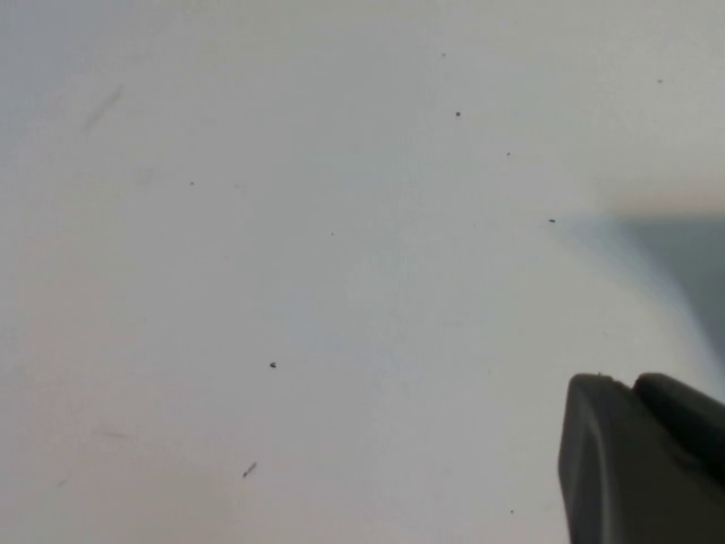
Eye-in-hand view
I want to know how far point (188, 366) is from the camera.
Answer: 300 millimeters
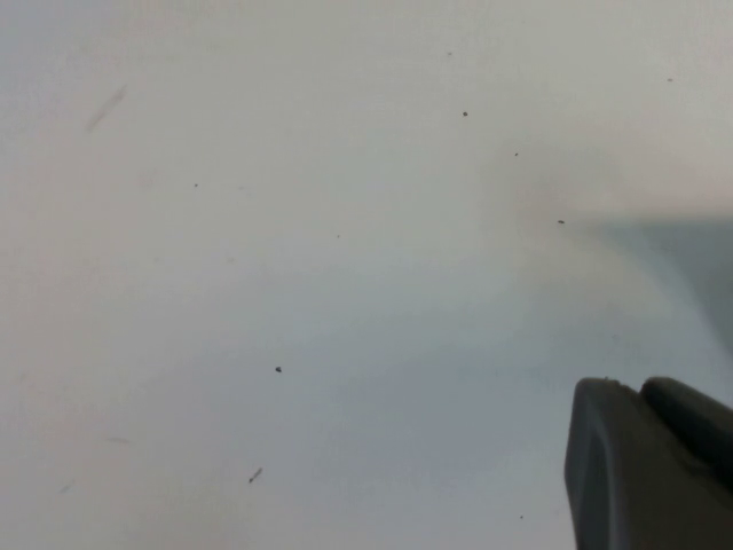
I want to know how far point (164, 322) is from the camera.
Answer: 322 millimeters
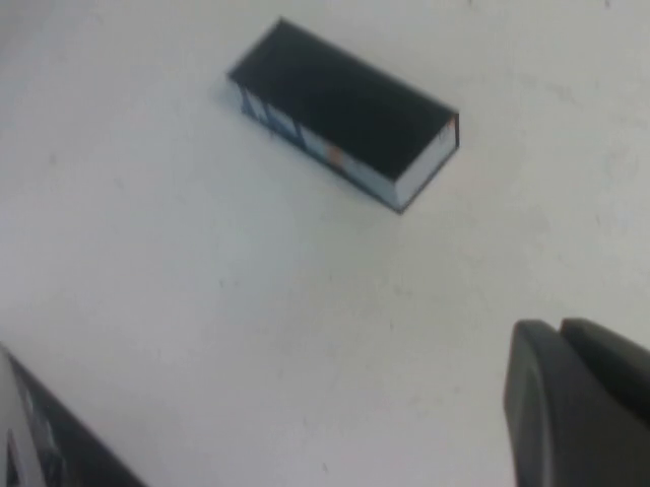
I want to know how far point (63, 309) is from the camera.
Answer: 468 millimeters
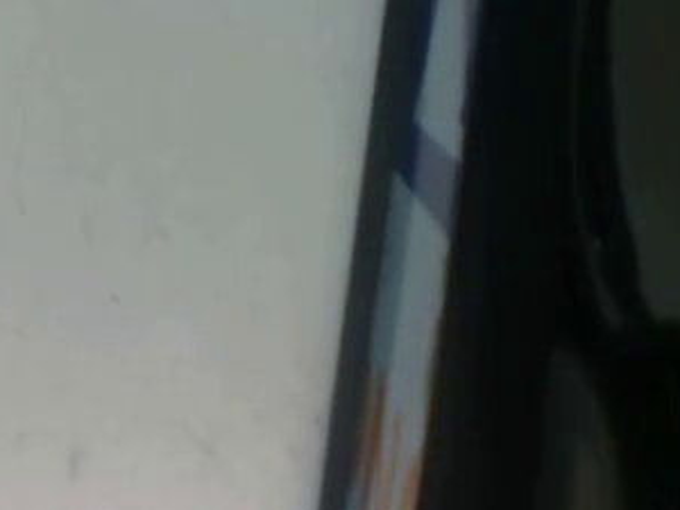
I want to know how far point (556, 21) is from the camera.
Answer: 147 millimeters
